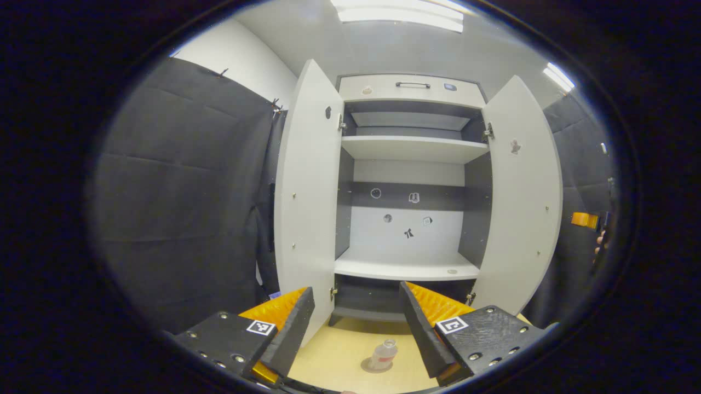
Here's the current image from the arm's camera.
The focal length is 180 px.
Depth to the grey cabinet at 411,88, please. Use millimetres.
I'd estimate 485 millimetres.
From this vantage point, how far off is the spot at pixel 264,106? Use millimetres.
Its depth is about 1149 millimetres.
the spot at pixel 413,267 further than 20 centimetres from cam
yes
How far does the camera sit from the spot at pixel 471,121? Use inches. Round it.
The spot at pixel 471,121 sits about 21 inches away.
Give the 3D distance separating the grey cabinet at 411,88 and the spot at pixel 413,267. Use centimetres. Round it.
Around 74 centimetres.
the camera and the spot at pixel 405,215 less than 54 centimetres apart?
no
